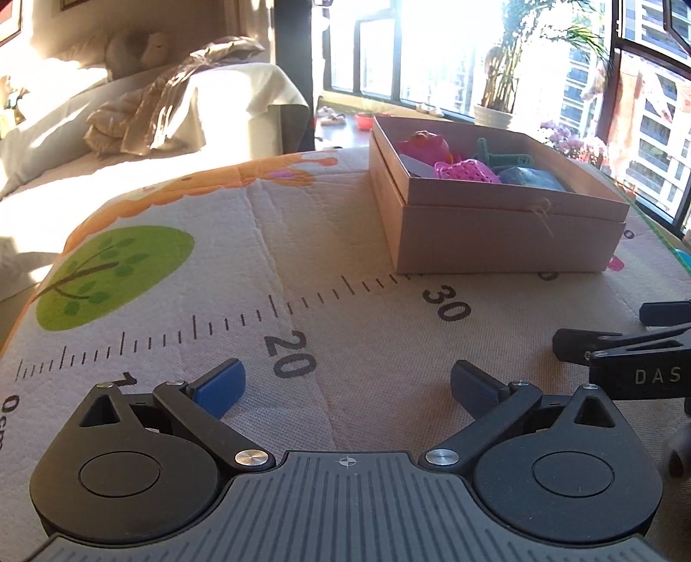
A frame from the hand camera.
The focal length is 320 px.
Looking at this photo, what's the depth of point (432,368)? Use inches. 6.3
If I'm looking through this camera, how far away is point (518,115)? Use inches. 64.0
Would you say point (189,424) is behind point (147,263), depth-wise, from the camera's view? no
Determine whether point (415,429) is located at a distance greater than 3.9 inches from the camera. yes
Check whether the distance from the camera to point (278,369) is below 2.9 inches. no
